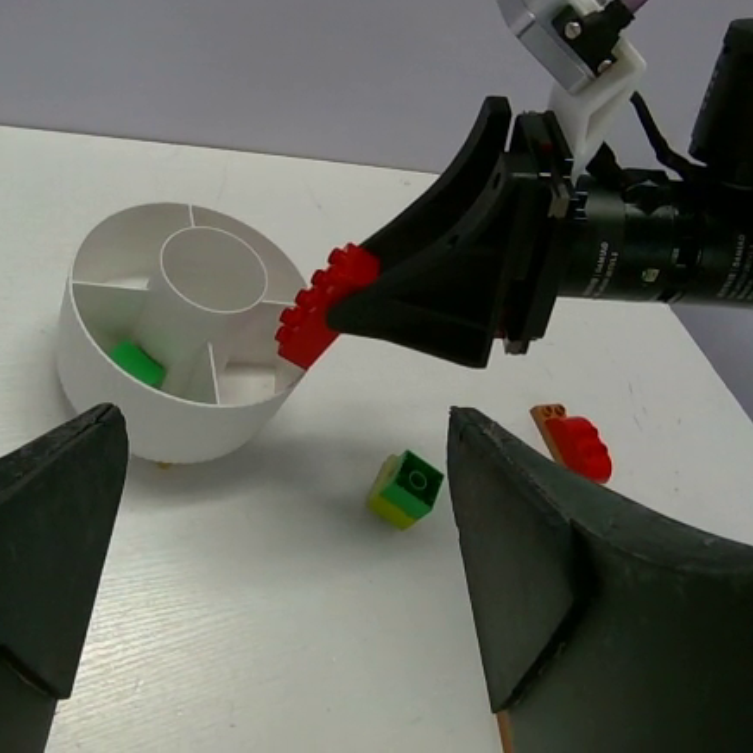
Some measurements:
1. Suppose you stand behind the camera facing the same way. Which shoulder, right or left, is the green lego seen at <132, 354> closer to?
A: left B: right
A
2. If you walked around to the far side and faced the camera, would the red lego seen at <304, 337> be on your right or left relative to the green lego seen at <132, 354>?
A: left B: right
A
